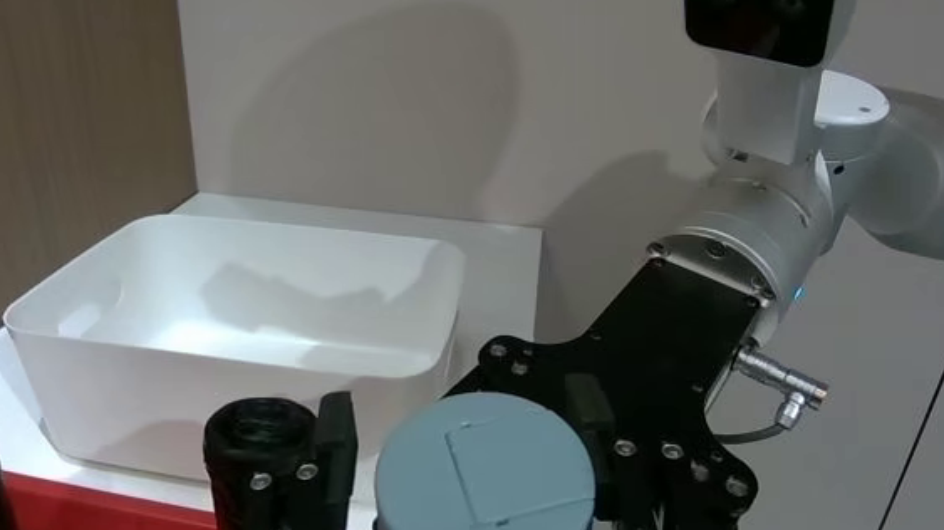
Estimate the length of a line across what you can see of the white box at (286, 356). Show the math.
True size ≈ 27.9 cm
Endpoints: (9, 330), (446, 371)
Size in the image = √((446 - 9)² + (371 - 330)²) = 439 px
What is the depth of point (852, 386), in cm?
85.6
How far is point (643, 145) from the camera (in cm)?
78.9
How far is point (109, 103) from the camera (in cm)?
74.2
